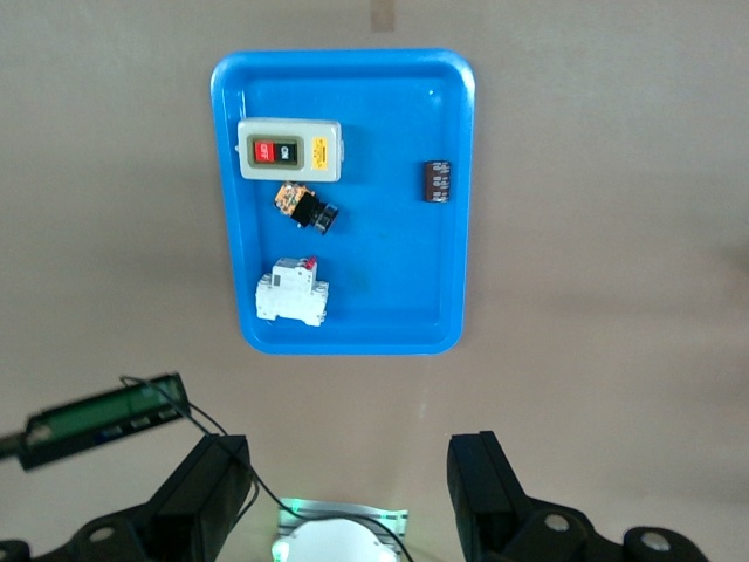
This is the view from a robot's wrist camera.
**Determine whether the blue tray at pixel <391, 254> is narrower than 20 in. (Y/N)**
Y

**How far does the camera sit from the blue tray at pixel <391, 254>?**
The camera is separated from the blue tray at pixel <391, 254> by 21.0 in.

